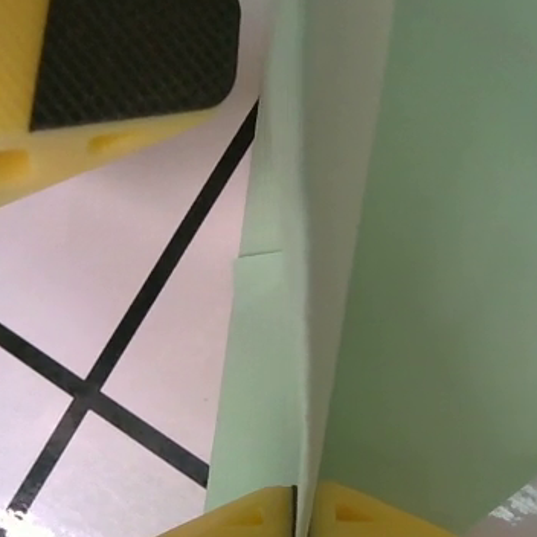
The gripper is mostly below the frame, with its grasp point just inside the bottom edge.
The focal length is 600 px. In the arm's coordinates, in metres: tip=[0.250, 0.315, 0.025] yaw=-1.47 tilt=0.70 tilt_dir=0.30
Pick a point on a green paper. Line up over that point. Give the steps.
Green paper: at (517, 215)
Going straight down, the gripper lands at: (315, 509)
Error right in the picture ≈ 0.039 m
Error up in the picture ≈ 0.051 m
Picture right, in the arm's axes = (cos(yaw), sin(yaw)) = (cos(-1.47), sin(-1.47)) = (0.101, -0.995)
Picture up, in the arm's axes = (-sin(yaw), cos(yaw)) = (0.995, 0.101)
Move = error right * picture right + error up * picture up = 0.039 * (0.101, -0.995) + 0.051 * (0.995, 0.101) = (0.055, -0.034) m
Target = tip + move = (0.250, 0.315) + (0.055, -0.034) = (0.305, 0.281) m
Distance to move = sqrt(0.055^2 + (-0.034)^2) = 0.065 m
Lined up already (within 0.02 m)? 0.065 >= 0.02, so no
